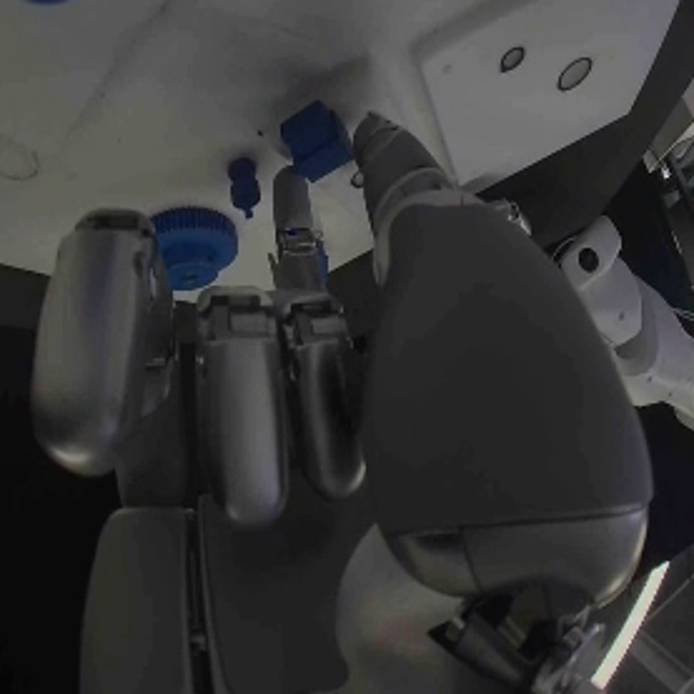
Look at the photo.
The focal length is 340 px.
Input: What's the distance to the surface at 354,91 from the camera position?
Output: Maybe 119 mm.
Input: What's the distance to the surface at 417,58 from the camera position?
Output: Maybe 105 mm.
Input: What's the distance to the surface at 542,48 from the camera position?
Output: Maybe 104 mm.
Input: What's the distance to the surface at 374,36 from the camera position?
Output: Maybe 96 mm.
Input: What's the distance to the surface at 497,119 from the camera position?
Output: Maybe 148 mm.
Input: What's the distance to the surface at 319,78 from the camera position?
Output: Maybe 109 mm.
